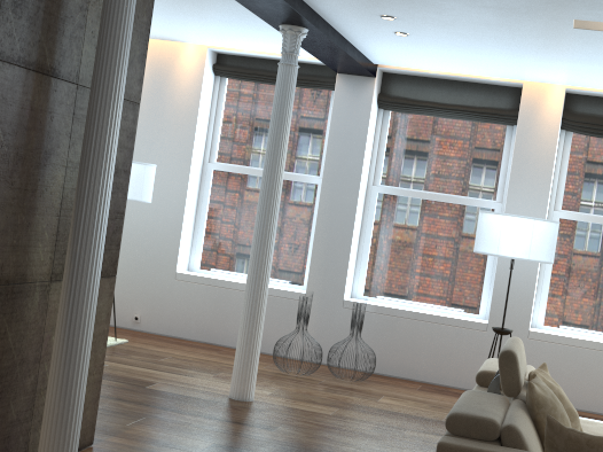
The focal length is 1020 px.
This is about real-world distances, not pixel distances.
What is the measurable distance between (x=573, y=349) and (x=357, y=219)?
2442 mm

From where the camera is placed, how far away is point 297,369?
9607mm

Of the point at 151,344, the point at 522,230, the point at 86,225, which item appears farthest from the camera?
the point at 151,344

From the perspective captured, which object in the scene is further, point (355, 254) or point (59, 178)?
point (355, 254)

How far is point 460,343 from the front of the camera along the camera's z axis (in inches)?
385

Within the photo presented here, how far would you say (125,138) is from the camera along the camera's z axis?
580cm

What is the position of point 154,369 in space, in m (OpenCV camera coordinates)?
(-1.24, 1.21, 8.61)

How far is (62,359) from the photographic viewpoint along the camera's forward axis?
4.96 metres

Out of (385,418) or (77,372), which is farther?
(385,418)

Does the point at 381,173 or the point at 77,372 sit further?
the point at 381,173

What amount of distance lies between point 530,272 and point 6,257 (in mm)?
6018

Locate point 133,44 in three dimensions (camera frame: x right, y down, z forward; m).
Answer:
(-0.94, -1.01, 5.73)

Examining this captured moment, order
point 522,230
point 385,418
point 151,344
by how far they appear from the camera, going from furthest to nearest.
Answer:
point 151,344 > point 522,230 > point 385,418

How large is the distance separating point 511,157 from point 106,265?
5351 mm

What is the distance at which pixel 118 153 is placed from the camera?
5744 mm

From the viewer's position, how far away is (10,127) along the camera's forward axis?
4.65 m

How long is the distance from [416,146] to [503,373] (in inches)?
198

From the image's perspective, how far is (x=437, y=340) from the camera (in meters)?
9.84

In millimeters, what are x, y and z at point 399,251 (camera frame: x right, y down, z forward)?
(996, 262, 10285)

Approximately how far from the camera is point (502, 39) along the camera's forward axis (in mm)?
7578

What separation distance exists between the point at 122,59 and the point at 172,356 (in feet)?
16.0

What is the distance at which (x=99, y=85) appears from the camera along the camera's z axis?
16.2 ft

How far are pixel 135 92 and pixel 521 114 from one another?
4.89 meters
